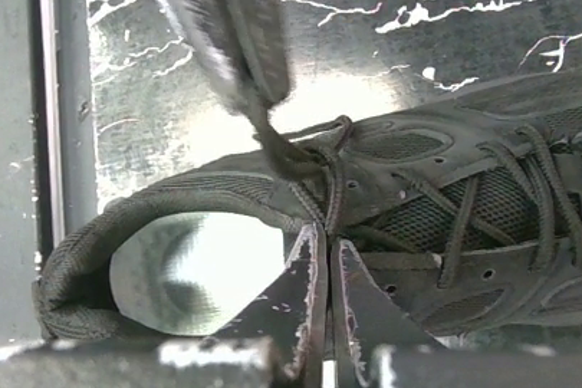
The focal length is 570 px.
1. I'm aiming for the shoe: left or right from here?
Going by the photo, right.
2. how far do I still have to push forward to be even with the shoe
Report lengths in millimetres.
Roughly 25mm.
